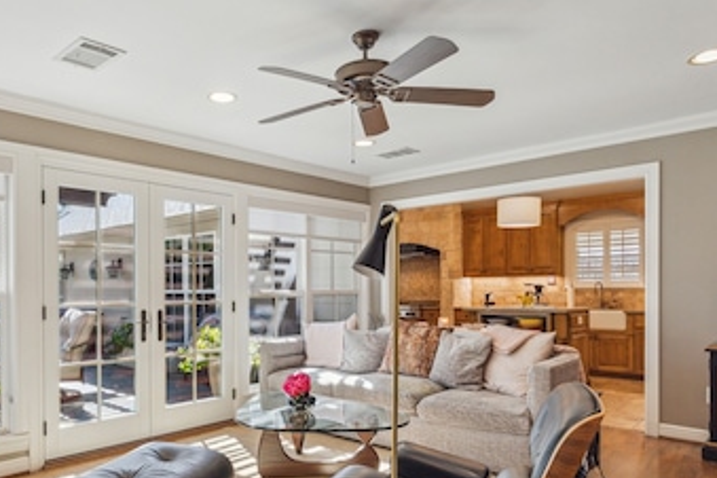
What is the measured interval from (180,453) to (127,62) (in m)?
2.12

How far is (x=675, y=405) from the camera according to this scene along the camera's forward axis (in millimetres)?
4650

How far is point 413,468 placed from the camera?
7.76ft

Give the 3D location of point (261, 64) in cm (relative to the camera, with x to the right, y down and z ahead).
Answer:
(-56, -95, 318)

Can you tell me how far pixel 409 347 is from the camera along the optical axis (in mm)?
4763

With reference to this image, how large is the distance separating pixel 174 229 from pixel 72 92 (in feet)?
4.35

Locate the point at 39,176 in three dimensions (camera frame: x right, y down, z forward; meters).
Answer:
(-2.12, -0.41, 3.53)

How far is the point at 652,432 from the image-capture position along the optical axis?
185 inches

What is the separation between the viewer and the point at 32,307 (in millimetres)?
3421

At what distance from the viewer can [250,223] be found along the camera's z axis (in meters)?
5.10

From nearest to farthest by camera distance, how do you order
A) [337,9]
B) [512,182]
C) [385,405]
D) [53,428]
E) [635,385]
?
1. [337,9]
2. [53,428]
3. [385,405]
4. [512,182]
5. [635,385]

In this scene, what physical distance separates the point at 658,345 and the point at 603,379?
318cm

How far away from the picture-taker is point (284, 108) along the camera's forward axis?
4011 millimetres

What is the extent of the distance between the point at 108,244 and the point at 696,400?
455 cm

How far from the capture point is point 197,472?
237cm

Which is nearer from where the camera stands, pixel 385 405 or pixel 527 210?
pixel 385 405

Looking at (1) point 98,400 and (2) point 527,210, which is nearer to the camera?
(1) point 98,400

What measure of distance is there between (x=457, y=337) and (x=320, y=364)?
1.29 m

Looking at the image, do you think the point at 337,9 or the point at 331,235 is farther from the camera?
the point at 331,235

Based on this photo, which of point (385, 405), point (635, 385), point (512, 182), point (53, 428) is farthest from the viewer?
point (635, 385)

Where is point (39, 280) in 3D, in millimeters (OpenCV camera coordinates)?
(-2126, 272, 3478)

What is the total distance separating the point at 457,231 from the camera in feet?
27.9

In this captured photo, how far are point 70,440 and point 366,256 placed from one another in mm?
3097
